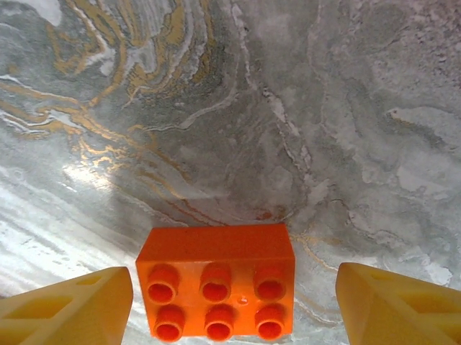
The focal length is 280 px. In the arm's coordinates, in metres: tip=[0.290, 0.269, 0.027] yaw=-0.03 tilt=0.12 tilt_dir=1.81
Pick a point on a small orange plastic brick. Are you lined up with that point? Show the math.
Small orange plastic brick: pixel (217, 283)
Going straight down, the gripper lands at: (234, 279)
Error right in the picture ≈ -0.004 m
Error up in the picture ≈ 0.006 m
Picture right, in the arm's axes = (cos(yaw), sin(yaw)) = (cos(-0.03), sin(-0.03)) = (1.000, -0.030)
Picture up, in the arm's axes = (-sin(yaw), cos(yaw)) = (0.030, 1.000)
Move = error right * picture right + error up * picture up = -0.004 * (1.000, -0.030) + 0.006 * (0.030, 1.000) = (-0.004, 0.006) m
New position = tip + move = (0.290, 0.269) + (-0.004, 0.006) = (0.286, 0.275) m
Distance to move = sqrt((-0.004)^2 + 0.006^2) = 0.007 m
Lined up (within 0.02 m)? 0.007 < 0.02, so yes
